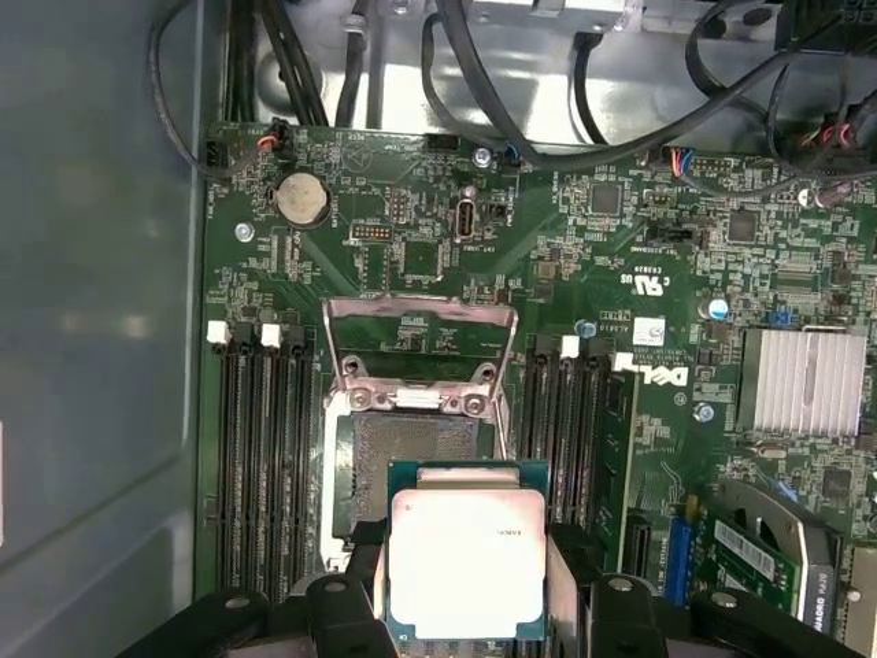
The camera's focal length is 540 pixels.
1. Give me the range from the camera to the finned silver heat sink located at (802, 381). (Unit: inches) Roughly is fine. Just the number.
9
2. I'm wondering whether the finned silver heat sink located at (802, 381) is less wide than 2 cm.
nope
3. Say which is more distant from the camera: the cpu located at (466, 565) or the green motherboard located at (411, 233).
green motherboard
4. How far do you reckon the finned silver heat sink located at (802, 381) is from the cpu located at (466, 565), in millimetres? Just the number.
164
